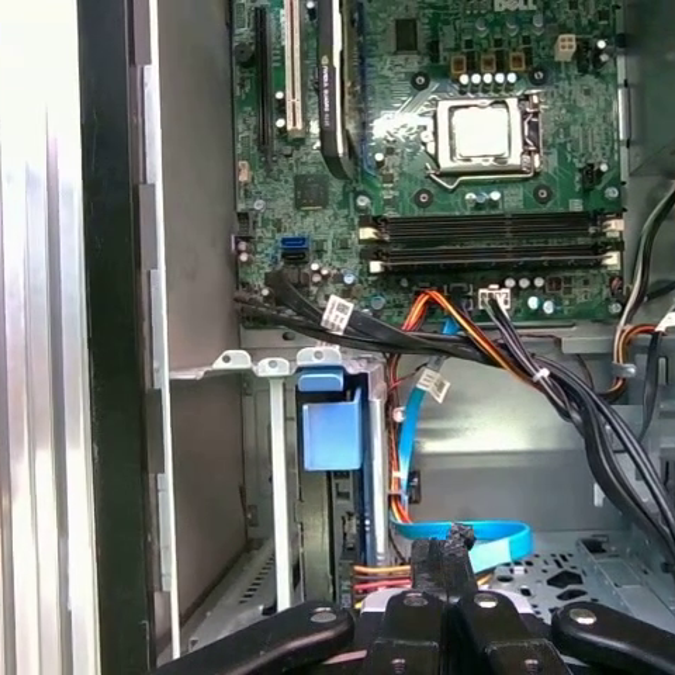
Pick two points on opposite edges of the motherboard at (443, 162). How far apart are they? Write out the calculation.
Real size ≈ 24.3 cm
Opposite edges: (236, 162), (619, 162)
Size in pixels = 619 - 236 = 383 px
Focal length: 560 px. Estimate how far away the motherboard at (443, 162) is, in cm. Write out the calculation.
Distance from the camera = focal length * real size / size in pixels = 560 * 24.3 / 383 = 35.5 cm
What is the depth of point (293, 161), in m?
0.355
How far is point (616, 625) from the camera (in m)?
0.110
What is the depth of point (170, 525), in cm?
20.6
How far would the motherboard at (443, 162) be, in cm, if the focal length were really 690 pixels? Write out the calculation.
Distance from the camera = focal length * real size / size in pixels = 690 * 24.3 / 383 = 43.8 cm
